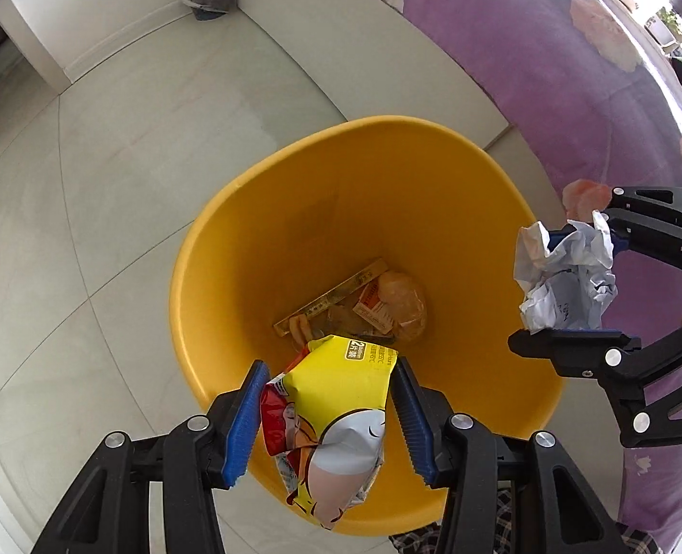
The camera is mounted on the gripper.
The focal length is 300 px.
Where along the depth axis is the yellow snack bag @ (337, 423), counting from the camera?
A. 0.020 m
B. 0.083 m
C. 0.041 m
B
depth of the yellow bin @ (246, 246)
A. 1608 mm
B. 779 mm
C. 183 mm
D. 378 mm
C
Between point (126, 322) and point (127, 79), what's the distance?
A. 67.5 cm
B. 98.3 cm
A
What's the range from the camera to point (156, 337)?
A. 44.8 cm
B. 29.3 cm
A
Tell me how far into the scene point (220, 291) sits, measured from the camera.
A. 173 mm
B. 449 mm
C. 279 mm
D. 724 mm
A
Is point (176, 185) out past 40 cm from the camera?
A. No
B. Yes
B
